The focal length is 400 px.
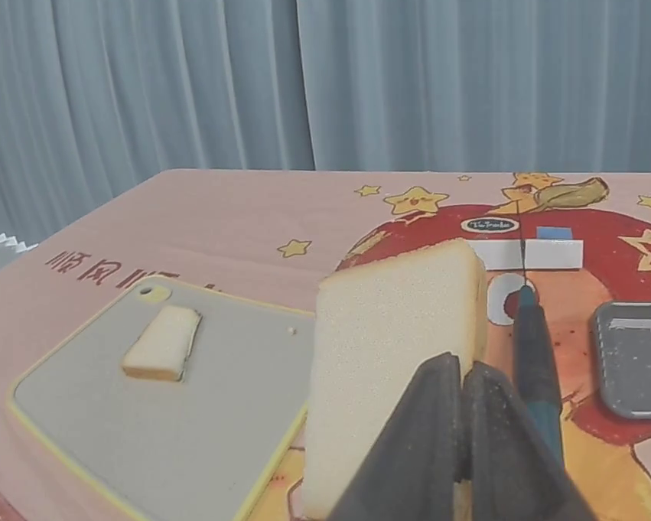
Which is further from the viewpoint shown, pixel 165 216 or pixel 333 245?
pixel 165 216

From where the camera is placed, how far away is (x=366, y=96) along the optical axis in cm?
105.8

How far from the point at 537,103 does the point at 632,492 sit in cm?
95.9

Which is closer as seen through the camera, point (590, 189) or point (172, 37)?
point (590, 189)

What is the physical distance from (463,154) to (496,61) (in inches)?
10.88

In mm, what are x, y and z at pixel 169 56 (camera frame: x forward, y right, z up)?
(1298, -577, 656)

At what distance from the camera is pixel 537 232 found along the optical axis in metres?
0.390

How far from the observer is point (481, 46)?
2.793 feet

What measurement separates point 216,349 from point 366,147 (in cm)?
91.6

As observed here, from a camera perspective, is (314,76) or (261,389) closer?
(261,389)

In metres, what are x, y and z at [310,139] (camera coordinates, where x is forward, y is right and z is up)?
(1.195, -0.056, 0.355)

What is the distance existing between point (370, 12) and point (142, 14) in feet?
2.811

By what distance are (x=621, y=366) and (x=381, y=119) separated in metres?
0.970

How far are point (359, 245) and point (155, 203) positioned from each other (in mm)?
386

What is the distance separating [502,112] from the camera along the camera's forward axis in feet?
3.032

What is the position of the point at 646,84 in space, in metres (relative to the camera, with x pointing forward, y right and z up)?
(0.721, 0.796, 0.425)

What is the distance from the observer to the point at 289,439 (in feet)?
0.839

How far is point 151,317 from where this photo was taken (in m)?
0.393

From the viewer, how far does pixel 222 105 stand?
128.0cm

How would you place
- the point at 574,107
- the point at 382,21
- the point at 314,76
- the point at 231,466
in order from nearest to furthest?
the point at 231,466
the point at 574,107
the point at 382,21
the point at 314,76

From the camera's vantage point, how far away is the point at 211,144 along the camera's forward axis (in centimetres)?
139.2

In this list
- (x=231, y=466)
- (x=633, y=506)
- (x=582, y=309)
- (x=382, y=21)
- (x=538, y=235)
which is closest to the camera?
(x=633, y=506)

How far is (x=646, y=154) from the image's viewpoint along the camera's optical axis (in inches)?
31.91
